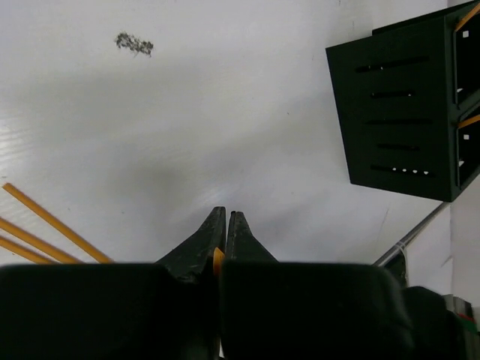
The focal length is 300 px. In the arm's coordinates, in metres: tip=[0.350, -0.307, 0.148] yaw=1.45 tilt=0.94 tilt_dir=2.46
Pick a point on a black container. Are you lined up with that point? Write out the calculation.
Black container: pixel (406, 82)
Spot straight below the gripper: (144, 185)
Offset right in the image ≈ 0.236 m
Offset up in the image ≈ 0.099 m
Image right, in the arm's axes = (cos(yaw), sin(yaw)) = (cos(1.45), sin(1.45)) = (0.121, 0.993)
Image up, in the arm's axes = (-sin(yaw), cos(yaw)) = (-0.993, 0.121)
Move = offset right × image right + offset up × image up = 0.236 × (0.121, 0.993) + 0.099 × (-0.993, 0.121) = (-0.070, 0.246) m
New position = tip + move = (0.350, -0.307) + (-0.070, 0.246) = (0.280, -0.061) m
Distance to move = √((-0.070)² + 0.246²) = 0.256 m
Lined up (within 0.02 m)? 0.256 ≥ 0.02, so no
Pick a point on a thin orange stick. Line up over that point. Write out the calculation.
Thin orange stick: pixel (25, 253)
Spot straight below the gripper: (144, 185)
Offset right in the image ≈ -0.088 m
Offset up in the image ≈ -0.044 m
Image right, in the arm's axes = (cos(yaw), sin(yaw)) = (cos(1.45), sin(1.45)) = (0.121, 0.993)
Image up, in the arm's axes = (-sin(yaw), cos(yaw)) = (-0.993, 0.121)
Move = offset right × image right + offset up × image up = -0.088 × (0.121, 0.993) + (-0.044) × (-0.993, 0.121) = (0.033, -0.093) m
New position = tip + move = (0.350, -0.307) + (0.033, -0.093) = (0.383, -0.400) m
Distance to move = √(0.033² + (-0.093)²) = 0.099 m
Lined up already (within 0.02 m)? 0.099 ≥ 0.02, so no
